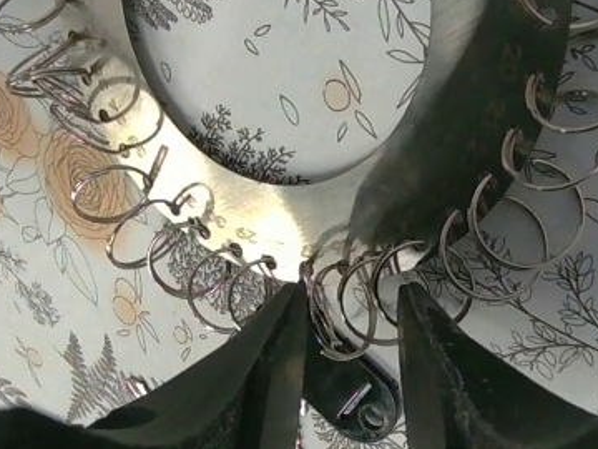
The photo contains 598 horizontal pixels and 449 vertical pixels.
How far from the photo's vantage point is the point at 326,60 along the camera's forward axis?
0.149 meters

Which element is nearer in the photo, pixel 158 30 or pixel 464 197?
pixel 464 197

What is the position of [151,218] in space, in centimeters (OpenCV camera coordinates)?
(-4.4, -0.2, 20.0)

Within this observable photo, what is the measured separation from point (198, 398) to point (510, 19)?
9.0 centimetres

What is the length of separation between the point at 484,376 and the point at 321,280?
0.082 metres

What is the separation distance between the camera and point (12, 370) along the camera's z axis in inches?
10.94

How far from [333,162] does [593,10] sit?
0.221ft

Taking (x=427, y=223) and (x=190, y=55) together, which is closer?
(x=427, y=223)

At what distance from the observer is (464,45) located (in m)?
0.129

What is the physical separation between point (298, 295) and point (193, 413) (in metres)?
0.061

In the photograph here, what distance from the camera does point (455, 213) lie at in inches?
5.51

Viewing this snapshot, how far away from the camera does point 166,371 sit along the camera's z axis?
0.221 m

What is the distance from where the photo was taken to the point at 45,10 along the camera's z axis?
19.6 centimetres

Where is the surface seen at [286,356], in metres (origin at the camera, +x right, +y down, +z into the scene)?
(-0.002, 0.022, 0.108)

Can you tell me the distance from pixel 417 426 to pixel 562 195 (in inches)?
2.26

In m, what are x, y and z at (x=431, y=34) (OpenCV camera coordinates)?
(0.028, -0.040, 0.133)

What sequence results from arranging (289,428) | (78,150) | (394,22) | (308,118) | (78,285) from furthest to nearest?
(78,285) > (78,150) > (308,118) > (394,22) > (289,428)

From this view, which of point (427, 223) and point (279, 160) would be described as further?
point (279, 160)

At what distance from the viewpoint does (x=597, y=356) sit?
13.6 centimetres

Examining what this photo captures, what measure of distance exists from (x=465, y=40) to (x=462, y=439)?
91 mm

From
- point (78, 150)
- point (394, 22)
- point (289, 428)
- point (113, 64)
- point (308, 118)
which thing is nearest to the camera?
point (289, 428)

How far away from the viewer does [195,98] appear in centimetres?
17.5

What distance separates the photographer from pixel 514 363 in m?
0.148
